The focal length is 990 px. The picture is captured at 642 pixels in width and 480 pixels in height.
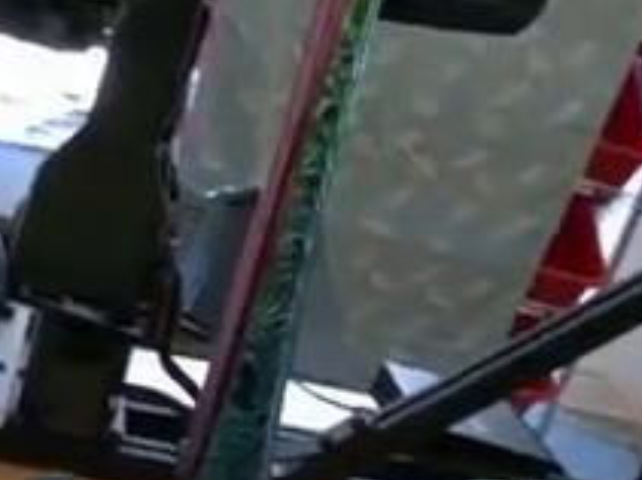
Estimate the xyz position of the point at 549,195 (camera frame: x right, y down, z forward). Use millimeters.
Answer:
(518, -94, 2415)

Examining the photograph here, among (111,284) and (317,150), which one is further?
(111,284)

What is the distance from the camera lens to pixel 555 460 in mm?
653

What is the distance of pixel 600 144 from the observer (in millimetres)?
2475

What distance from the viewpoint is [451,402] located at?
0.544 m

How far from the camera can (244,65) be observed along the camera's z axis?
82.87 inches

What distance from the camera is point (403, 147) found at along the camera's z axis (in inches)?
90.97

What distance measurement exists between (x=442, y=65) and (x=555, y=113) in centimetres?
28.9

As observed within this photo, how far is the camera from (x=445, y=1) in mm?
189

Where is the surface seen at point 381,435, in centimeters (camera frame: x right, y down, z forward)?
(3.2, 10.9, 54.6)

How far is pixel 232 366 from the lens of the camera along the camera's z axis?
0.092 metres

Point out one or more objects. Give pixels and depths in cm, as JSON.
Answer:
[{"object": "slim iridescent handle", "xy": [247, 375], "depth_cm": 9.2}]

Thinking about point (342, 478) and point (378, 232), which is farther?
point (378, 232)

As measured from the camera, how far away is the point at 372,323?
240.4 cm

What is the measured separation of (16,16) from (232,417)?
207 millimetres

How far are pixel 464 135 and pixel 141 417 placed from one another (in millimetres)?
1852

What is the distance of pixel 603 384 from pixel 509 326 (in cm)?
36.7

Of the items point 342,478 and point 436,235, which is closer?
point 342,478
